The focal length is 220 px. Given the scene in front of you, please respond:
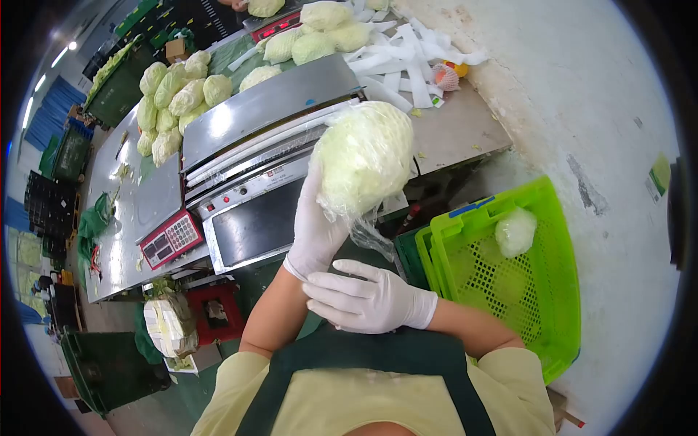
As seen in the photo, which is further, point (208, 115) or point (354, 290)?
point (208, 115)

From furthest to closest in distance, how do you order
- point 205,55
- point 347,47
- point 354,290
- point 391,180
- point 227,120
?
point 205,55 > point 347,47 > point 227,120 > point 391,180 > point 354,290

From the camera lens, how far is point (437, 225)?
0.45 metres

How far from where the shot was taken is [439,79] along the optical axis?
1.903 feet

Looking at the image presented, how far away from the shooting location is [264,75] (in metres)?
0.64

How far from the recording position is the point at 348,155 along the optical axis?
0.25 m

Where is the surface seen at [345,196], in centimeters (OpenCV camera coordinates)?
(0.1, -2.1, 26.9)

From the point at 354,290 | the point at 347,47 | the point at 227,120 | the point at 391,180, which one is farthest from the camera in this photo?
the point at 347,47

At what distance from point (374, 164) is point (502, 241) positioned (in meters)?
0.52

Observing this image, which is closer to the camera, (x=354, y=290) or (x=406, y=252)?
(x=354, y=290)

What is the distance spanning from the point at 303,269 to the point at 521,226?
58.7cm

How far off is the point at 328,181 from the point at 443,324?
0.822 feet

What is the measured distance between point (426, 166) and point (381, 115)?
1.185ft

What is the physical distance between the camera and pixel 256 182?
18.73 inches

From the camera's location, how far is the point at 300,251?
11.26 inches

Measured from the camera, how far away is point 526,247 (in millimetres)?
492

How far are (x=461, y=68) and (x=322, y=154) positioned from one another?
64.3 cm

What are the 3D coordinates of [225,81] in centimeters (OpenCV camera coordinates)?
(-44.7, -49.4, 63.9)

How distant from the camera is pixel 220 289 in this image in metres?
1.35

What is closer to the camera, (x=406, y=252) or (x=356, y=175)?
(x=356, y=175)

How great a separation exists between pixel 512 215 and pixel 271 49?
41.25 inches

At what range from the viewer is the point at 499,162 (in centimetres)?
67.8

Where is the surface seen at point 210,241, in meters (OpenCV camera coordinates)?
(-0.340, 0.069, 0.487)
